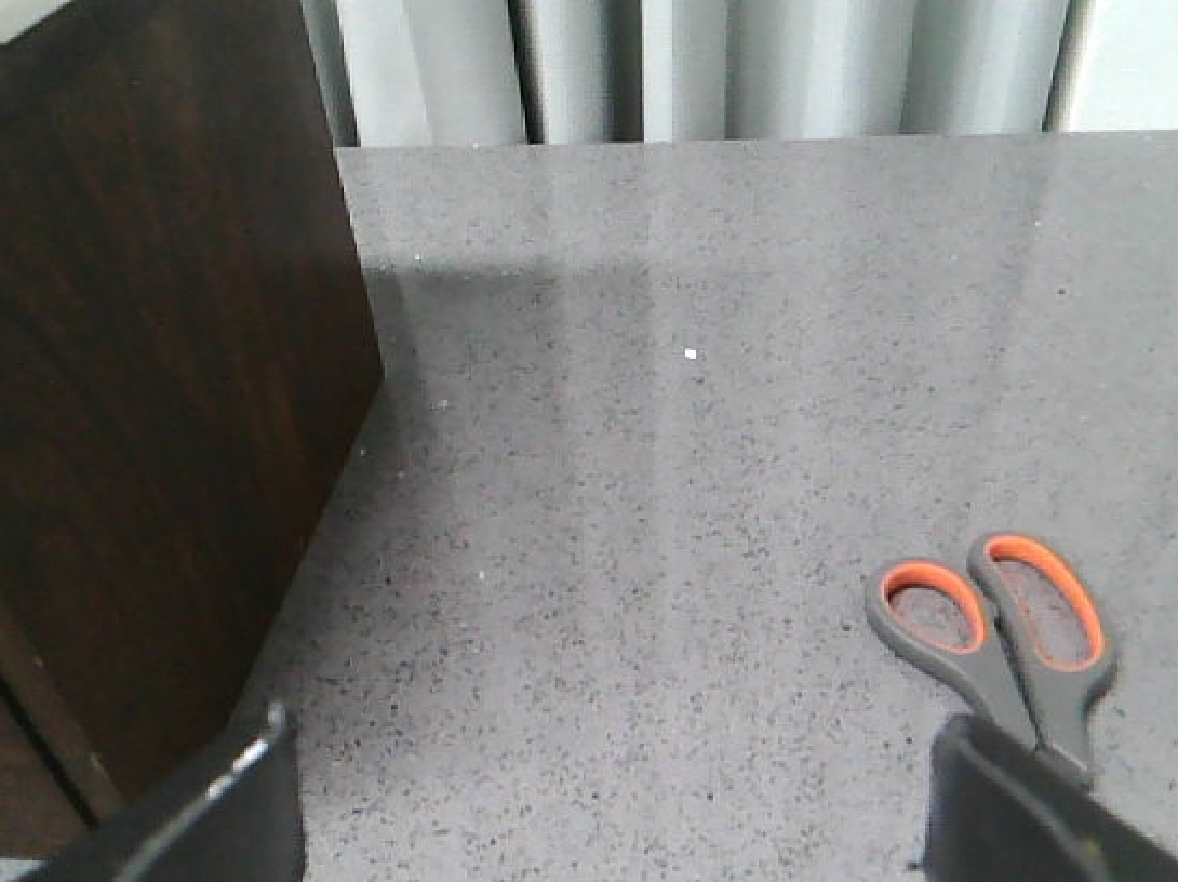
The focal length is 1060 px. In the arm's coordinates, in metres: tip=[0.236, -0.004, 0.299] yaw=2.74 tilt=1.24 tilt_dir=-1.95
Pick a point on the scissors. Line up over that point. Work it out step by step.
Scissors: at (1036, 697)
Where the gripper would land: below the image
Error right in the image ≈ 0.113 m
Error up in the image ≈ 0.145 m
Image right, in the arm's axes = (cos(yaw), sin(yaw)) = (cos(2.74), sin(2.74)) = (-0.920, 0.391)
Image up, in the arm's axes = (-sin(yaw), cos(yaw)) = (-0.391, -0.920)
Move = error right × image right + error up × image up = 0.113 × (-0.920, 0.391) + 0.145 × (-0.391, -0.920) = (-0.161, -0.089) m
Goal = tip + move = (0.236, -0.004) + (-0.161, -0.089) = (0.075, -0.093) m
Distance to move = √((-0.161)² + (-0.089)²) = 0.184 m
Lined up before the move (within 0.02 m)? 0.184 ≥ 0.02, so no
